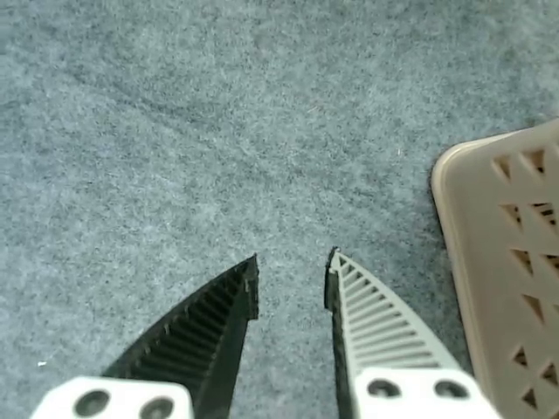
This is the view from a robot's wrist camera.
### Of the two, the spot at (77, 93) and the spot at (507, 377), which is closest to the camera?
I'd say the spot at (507, 377).

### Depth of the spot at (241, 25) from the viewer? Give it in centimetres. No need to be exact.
18 cm.

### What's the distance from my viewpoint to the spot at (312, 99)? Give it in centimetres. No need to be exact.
Approximately 18 cm.

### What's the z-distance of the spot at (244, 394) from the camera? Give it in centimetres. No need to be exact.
I'd say 17 cm.

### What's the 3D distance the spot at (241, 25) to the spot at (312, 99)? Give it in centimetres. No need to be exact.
~5 cm

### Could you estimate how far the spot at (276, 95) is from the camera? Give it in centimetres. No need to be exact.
18 cm, roughly.

